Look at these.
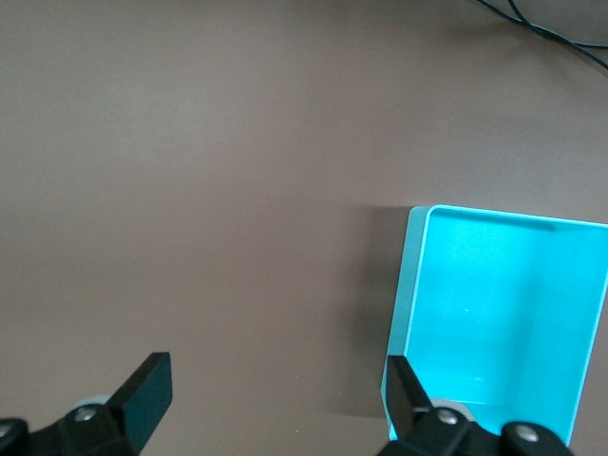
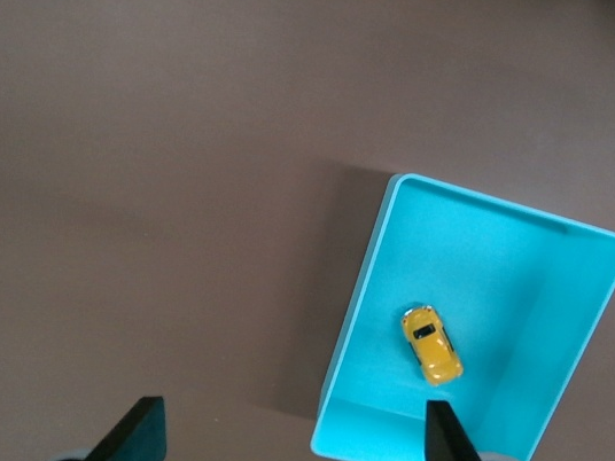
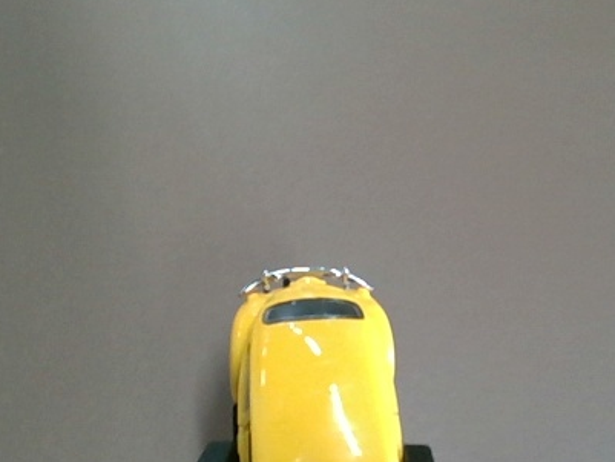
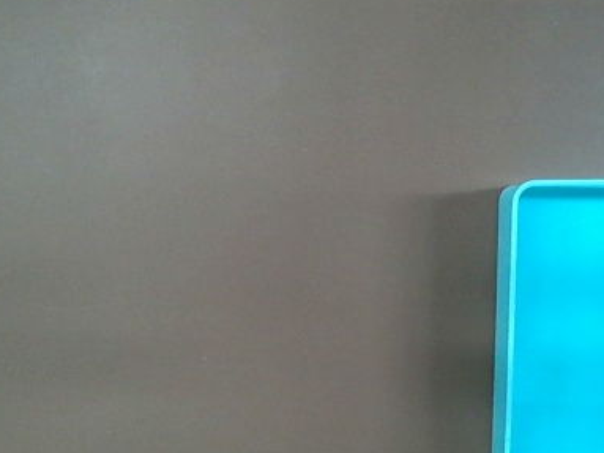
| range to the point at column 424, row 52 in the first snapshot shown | 50.7 centimeters. |
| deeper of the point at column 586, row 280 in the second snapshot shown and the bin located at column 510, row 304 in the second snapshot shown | The bin located at column 510, row 304 in the second snapshot shown. |
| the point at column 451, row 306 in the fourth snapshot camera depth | 51.5 centimeters. |
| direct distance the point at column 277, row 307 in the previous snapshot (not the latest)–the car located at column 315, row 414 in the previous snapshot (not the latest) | 3.2 centimeters. |
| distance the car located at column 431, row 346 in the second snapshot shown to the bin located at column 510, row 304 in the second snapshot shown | 11.5 centimeters. |
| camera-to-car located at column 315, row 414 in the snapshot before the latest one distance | 14.2 centimeters. |
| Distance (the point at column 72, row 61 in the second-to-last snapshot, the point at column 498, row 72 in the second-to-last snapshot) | 21.4 centimeters. |
